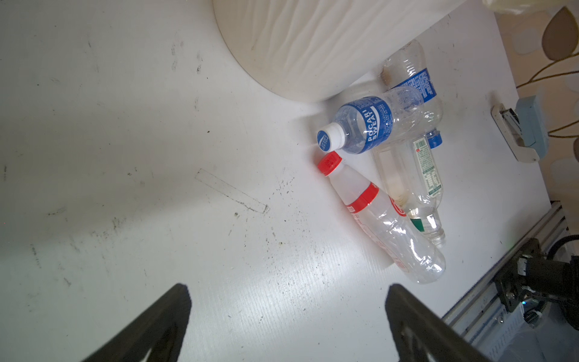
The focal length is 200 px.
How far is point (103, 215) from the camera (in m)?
0.182
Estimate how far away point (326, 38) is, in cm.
16.5
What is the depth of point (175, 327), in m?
0.084
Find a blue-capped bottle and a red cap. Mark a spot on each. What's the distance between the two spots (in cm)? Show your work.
Blue-capped bottle: pixel (374, 119), depth ≈ 23.7 cm
Red cap: pixel (330, 161), depth ≈ 25.0 cm
Gap across the image ≈ 6.7 cm
Depth gap = 25.0 - 23.7 = 1.3 cm
Straight-line distance = √(gap across the image² + depth gap²) = √(6.7² + 1.3²) = 6.8 cm
